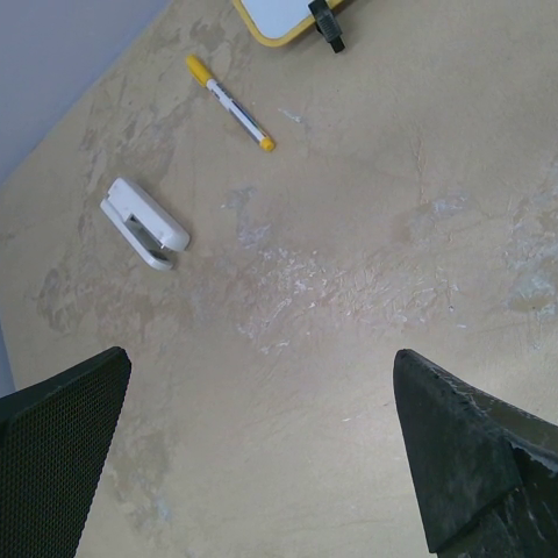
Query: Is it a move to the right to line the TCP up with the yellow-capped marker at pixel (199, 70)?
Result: No
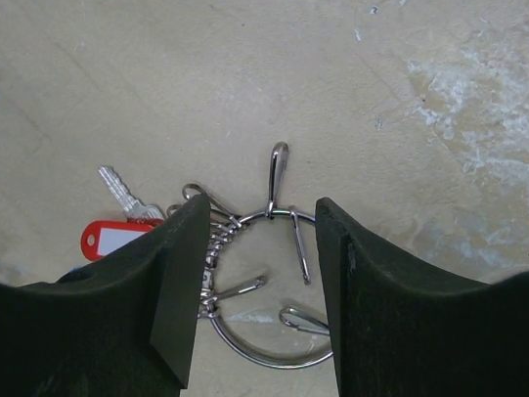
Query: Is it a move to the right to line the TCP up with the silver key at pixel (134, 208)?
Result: No
